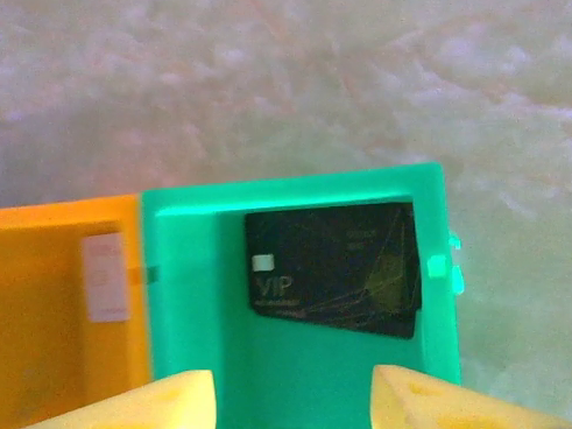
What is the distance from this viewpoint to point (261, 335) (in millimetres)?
251

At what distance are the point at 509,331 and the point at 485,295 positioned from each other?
0.02 metres

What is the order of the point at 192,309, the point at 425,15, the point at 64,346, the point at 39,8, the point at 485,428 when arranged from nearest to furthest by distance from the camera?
the point at 485,428, the point at 192,309, the point at 425,15, the point at 64,346, the point at 39,8

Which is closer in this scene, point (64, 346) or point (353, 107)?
point (353, 107)

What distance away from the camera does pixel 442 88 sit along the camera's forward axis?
223 mm

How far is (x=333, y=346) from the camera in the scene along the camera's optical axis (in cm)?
23.8

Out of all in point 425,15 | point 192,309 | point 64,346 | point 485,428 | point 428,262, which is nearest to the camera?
point 485,428

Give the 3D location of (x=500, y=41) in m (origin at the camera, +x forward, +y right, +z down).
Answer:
(0.214, 0.102, -0.082)

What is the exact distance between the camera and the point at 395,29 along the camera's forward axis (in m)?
0.23

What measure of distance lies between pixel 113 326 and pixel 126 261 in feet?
0.36

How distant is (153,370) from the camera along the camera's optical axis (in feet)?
0.61

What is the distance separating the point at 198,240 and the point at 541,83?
175mm

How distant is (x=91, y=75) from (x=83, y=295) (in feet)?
0.47

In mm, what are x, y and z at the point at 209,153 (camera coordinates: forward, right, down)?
(267, -45, -36)

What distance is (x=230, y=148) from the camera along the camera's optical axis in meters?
0.26

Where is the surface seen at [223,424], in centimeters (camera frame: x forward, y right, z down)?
(21.9, -3.0, 10.2)

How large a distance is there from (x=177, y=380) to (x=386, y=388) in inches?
1.52

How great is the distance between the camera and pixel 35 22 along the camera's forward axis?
0.31 metres

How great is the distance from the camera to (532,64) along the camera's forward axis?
21.0 cm

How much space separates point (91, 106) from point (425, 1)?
0.21 meters

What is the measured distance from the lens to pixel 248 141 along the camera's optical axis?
25.8cm

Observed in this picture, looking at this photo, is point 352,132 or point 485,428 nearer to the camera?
point 485,428

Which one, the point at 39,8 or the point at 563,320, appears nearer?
the point at 563,320
